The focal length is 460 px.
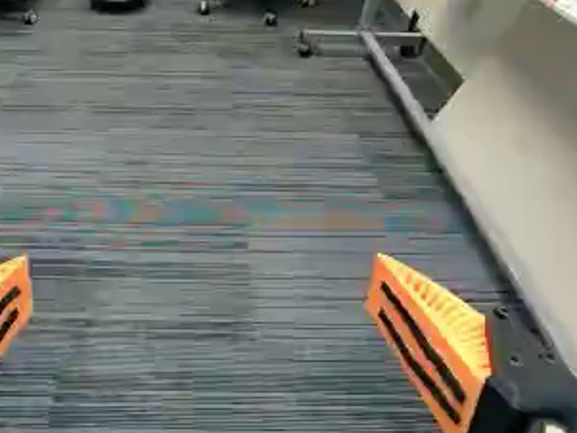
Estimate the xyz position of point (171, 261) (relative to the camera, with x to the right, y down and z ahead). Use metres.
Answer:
(-0.315, 0.119, 1.207)

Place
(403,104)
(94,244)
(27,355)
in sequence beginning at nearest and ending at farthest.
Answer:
(27,355) → (94,244) → (403,104)

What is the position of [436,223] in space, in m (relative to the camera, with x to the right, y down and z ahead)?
(0.421, 0.009, 1.488)

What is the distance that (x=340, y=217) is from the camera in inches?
56.35

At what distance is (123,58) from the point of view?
188.1 centimetres

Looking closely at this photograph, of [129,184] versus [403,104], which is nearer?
[129,184]

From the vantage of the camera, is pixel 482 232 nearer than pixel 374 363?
No

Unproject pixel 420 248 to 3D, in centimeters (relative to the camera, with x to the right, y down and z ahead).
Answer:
(35.6, 7.9, 140.9)

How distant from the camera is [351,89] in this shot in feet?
6.390

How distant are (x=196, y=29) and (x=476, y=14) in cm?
120.5

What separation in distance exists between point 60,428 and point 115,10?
6.735 feet

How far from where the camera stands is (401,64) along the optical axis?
2150 mm

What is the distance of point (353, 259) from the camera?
1330 millimetres

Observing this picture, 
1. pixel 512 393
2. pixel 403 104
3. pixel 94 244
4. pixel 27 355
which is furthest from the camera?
pixel 403 104

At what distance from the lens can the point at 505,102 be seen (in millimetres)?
1437

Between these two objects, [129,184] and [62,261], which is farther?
[129,184]

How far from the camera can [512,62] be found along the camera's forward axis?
142.2 cm

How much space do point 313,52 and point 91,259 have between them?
1.464 meters

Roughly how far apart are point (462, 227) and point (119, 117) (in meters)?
1.189

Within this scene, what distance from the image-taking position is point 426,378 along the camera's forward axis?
15.9 centimetres

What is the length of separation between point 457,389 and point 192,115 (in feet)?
5.340

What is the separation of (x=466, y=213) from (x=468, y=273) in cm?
23.4

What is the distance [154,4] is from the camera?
229.3 cm
